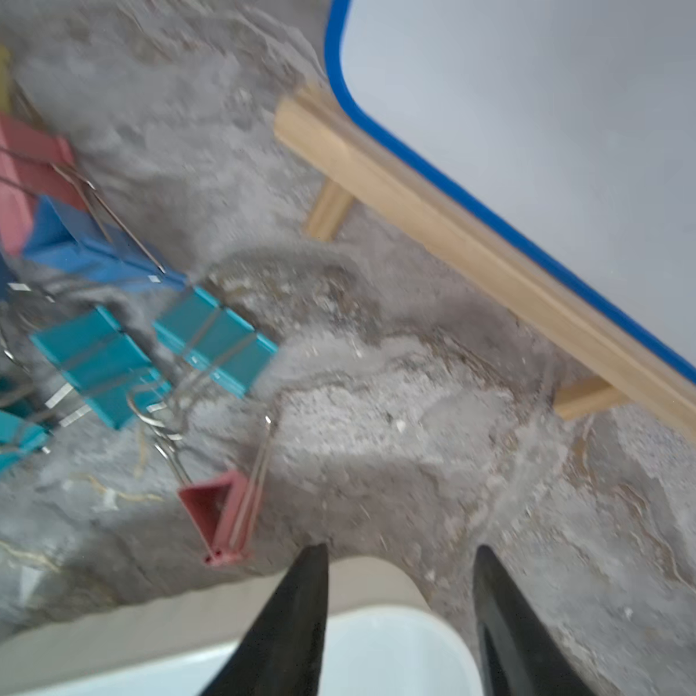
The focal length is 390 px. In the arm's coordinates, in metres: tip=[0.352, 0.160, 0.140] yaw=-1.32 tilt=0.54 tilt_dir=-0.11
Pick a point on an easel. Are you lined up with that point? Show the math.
Easel: pixel (366, 172)
Where the gripper would land: (355, 446)
Error right in the picture: about -0.005 m (measured in the arm's xy plane; from this camera angle, the point appears right of the landing spot)
Error up in the picture: about 0.111 m
Picture right, in the arm's axes = (cos(yaw), sin(yaw)) = (cos(-1.32), sin(-1.32)) = (0.248, -0.969)
Picture up, in the arm's axes = (-sin(yaw), cos(yaw)) = (0.969, 0.248)
Move = error right * picture right + error up * picture up = -0.005 * (0.248, -0.969) + 0.111 * (0.969, 0.248) = (0.106, 0.032) m
New position = tip + move = (0.352, 0.160) + (0.106, 0.032) = (0.458, 0.192) m
Distance to move = sqrt(0.106^2 + 0.032^2) = 0.111 m
Lined up (within 0.02 m)? 0.111 >= 0.02, so no
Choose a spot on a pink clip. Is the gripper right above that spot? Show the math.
Pink clip: pixel (3, 131)
Where the gripper would land: (355, 446)
Error right in the picture: about -0.154 m
Error up in the picture: about 0.136 m
Picture right, in the arm's axes = (cos(yaw), sin(yaw)) = (cos(-1.32), sin(-1.32)) = (0.248, -0.969)
Picture up, in the arm's axes = (-sin(yaw), cos(yaw)) = (0.969, 0.248)
Move = error right * picture right + error up * picture up = -0.154 * (0.248, -0.969) + 0.136 * (0.969, 0.248) = (0.094, 0.183) m
New position = tip + move = (0.352, 0.160) + (0.094, 0.183) = (0.446, 0.343) m
Distance to move = sqrt(0.094^2 + 0.183^2) = 0.206 m
Lined up (within 0.02 m)? 0.206 >= 0.02, so no
